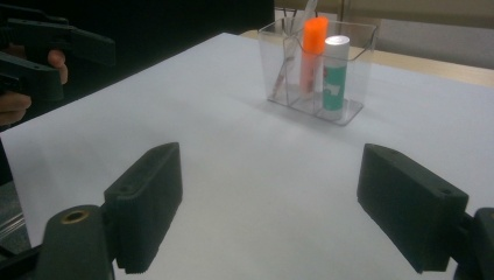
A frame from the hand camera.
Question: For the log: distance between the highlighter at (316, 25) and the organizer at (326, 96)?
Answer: Around 0.08 m, point to point.

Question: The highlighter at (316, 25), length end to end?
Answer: I'd put the highlighter at (316, 25) at 0.09 m.

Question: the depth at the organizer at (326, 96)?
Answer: It's about 0.30 m away.

